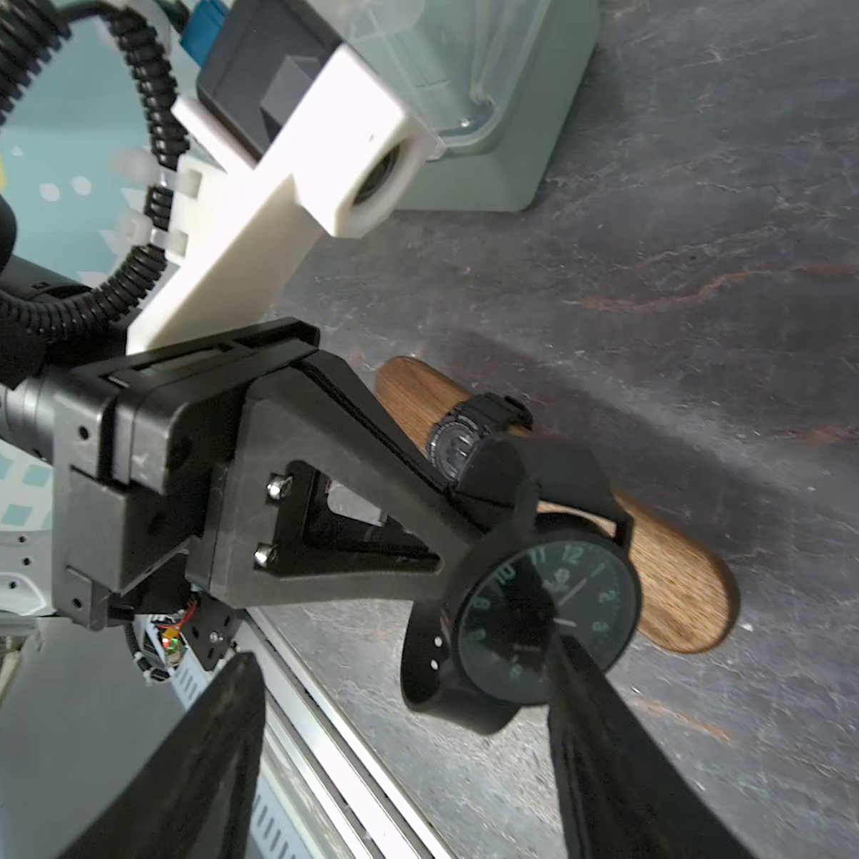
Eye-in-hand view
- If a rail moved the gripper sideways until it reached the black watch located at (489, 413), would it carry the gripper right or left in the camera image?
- right
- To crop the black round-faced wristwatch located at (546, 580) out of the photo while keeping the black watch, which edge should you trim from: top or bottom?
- bottom
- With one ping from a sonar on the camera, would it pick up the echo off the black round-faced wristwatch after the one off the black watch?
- no
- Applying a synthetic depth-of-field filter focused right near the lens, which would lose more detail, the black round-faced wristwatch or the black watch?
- the black watch
